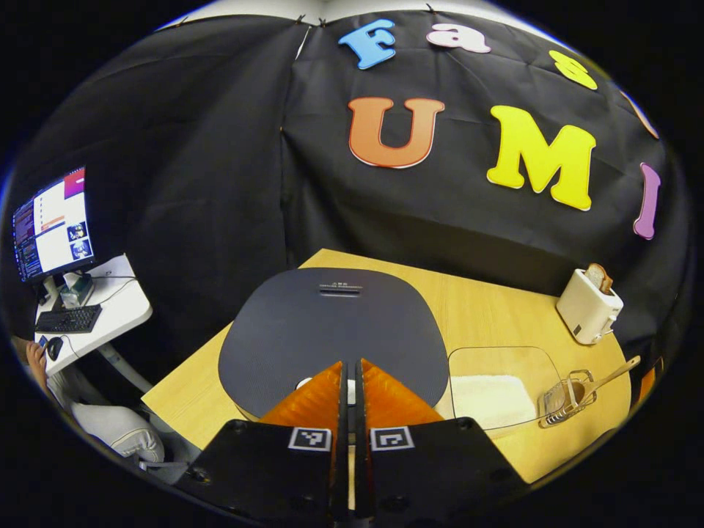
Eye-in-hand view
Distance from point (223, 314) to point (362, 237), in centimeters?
70.6 centimeters.
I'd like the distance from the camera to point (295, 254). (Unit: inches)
37.3 inches.
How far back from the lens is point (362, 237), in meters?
0.766 meters.
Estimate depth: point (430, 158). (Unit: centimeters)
58.2 centimeters.
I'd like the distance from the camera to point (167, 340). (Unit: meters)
0.758 meters.
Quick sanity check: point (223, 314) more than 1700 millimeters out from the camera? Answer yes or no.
No.
